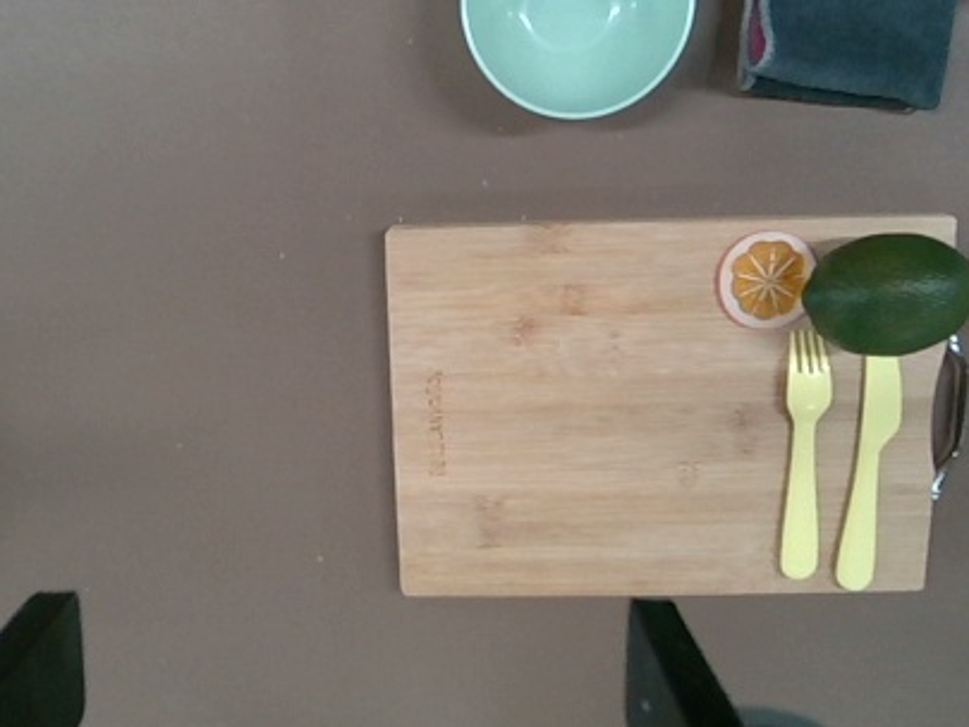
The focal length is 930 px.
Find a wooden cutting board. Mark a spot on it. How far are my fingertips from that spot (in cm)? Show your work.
Where the fingertips would meet: at (363, 620), depth ≈ 16.4 cm
Wooden cutting board: at (592, 429), depth ≈ 56.6 cm
Ahead = object depth - fingertip depth = 56.6 - 16.4 = 40.2 cm
Right of the fingertips ≈ 11.3 cm
Down from the fingertips ≈ 2.9 cm
Straight-line distance = sqrt(ahead^2 + right^2 + down^2) = sqrt(40.2^2 + 11.3^2 + 2.9^2) = 41.9 cm
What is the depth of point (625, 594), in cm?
59.1
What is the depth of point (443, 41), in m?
0.538
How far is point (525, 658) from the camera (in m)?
0.614
